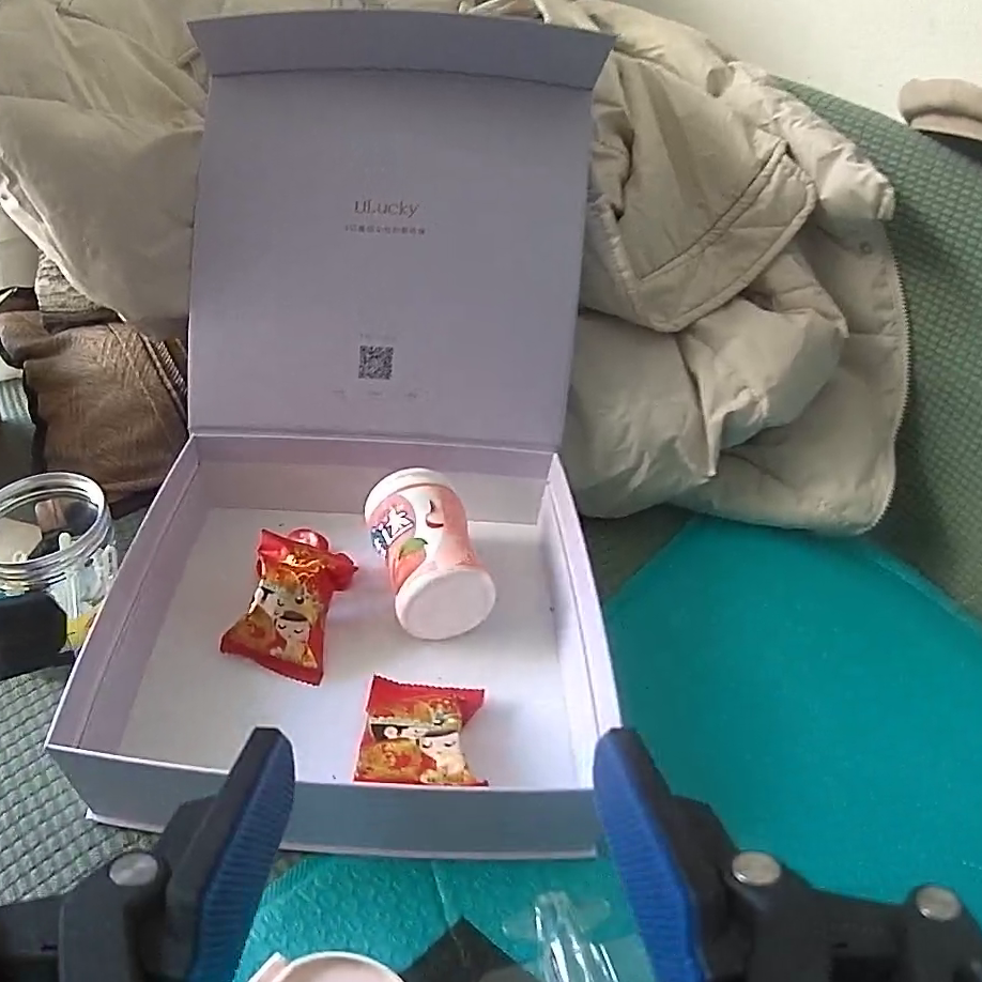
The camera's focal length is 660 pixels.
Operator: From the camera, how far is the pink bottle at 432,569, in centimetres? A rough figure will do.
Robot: 31 centimetres
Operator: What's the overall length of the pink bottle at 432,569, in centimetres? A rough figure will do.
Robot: 9 centimetres
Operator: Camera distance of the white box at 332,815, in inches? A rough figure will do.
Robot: 9 inches
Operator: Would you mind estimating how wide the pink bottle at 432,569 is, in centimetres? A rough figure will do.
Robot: 4 centimetres
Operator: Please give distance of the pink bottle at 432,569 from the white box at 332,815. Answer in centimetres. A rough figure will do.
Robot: 13 centimetres
